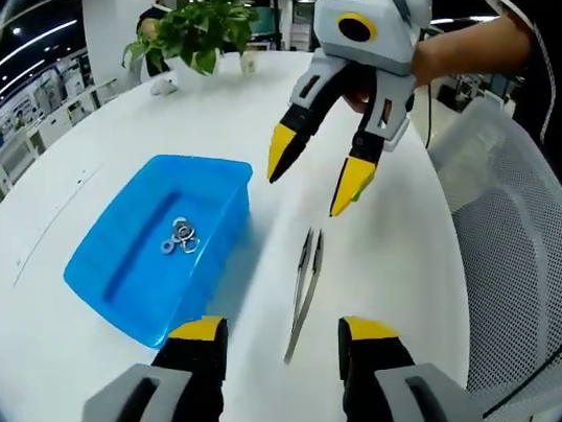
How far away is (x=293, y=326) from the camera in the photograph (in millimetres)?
149

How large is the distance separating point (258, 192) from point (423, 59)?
0.22 m

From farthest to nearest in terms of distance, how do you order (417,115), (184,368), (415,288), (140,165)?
(417,115) → (140,165) → (415,288) → (184,368)

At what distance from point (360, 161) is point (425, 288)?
134 mm

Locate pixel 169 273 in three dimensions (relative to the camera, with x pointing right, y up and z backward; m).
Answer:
(-0.100, -0.055, -0.174)

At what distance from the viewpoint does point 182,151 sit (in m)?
0.31

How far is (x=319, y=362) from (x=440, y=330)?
0.373ft

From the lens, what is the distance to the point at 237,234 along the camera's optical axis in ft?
0.66

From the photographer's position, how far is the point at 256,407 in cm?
10.5

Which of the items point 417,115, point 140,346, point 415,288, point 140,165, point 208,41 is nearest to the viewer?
point 140,346

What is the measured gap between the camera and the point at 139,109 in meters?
0.52

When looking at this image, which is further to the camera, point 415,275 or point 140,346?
point 415,275

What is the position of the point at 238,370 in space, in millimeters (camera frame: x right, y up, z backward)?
(-30, -112, -124)

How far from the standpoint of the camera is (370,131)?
0.478 feet

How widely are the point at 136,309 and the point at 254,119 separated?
36.0 cm

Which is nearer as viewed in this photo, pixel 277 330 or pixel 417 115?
pixel 277 330

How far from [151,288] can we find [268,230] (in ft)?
0.41

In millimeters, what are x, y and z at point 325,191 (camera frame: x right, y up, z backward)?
(51, 23, -251)

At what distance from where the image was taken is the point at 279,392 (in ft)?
0.37

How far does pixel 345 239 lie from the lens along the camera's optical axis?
0.20 m

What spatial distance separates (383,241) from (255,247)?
127 millimetres

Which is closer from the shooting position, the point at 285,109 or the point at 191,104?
the point at 285,109

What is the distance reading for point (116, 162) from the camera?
310mm
